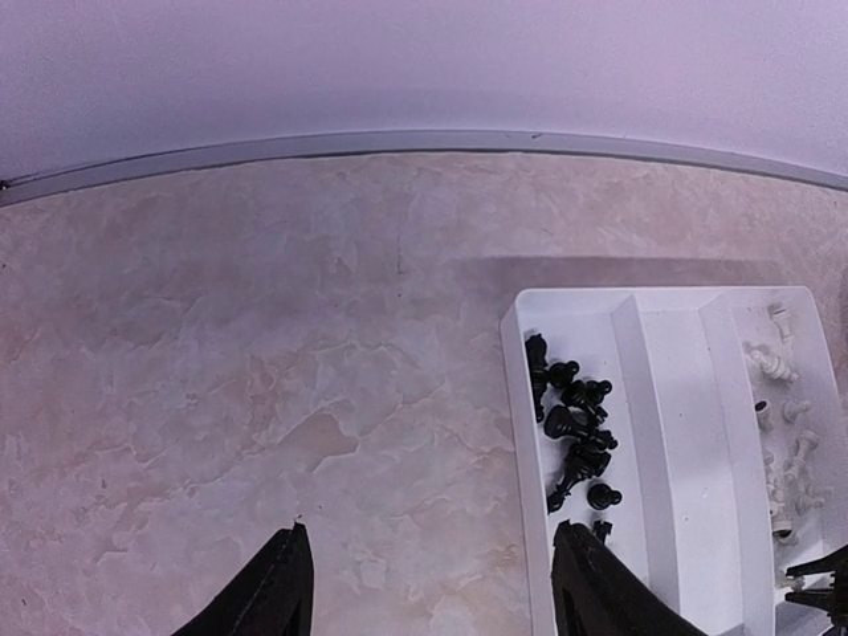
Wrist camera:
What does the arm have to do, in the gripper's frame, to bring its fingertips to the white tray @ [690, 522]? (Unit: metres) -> right 0.171 metres, then down 0.140 metres, then forward 0.102 metres
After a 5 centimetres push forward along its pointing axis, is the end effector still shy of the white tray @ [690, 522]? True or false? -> true
